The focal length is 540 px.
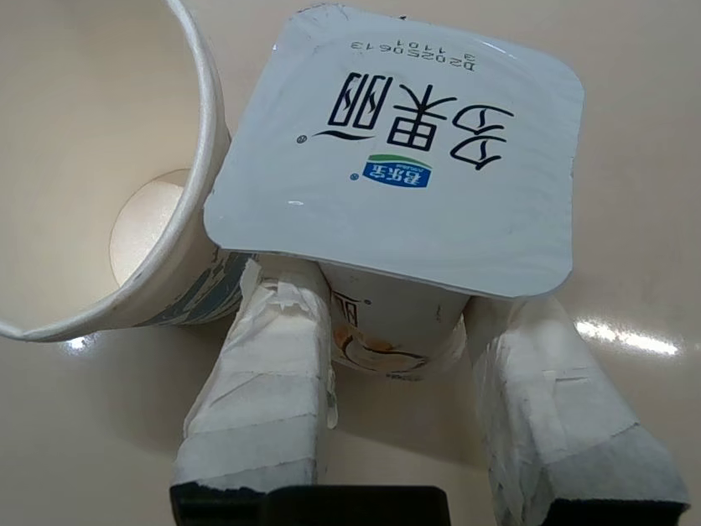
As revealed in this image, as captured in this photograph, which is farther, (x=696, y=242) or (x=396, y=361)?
(x=696, y=242)

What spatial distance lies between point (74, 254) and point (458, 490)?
13.2cm

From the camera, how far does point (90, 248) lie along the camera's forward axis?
0.535 feet

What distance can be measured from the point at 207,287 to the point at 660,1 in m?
0.20

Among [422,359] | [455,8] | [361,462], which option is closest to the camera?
[422,359]

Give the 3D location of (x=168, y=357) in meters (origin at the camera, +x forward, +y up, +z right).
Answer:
(0.182, -0.031, -0.061)

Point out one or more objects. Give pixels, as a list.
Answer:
- small foil-lidded tub (396, 155)

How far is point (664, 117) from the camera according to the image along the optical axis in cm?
19.5

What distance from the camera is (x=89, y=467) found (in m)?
0.17

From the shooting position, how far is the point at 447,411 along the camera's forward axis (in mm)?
173

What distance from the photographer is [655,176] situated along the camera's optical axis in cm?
18.9

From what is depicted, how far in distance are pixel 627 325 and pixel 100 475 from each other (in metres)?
0.17

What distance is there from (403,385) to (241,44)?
0.14 m

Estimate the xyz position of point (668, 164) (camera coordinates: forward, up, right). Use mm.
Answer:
(190, 35, 111)

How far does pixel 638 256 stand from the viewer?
0.18 m

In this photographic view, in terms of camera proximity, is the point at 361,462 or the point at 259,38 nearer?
the point at 361,462

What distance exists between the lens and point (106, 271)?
0.17 metres

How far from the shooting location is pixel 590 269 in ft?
0.60
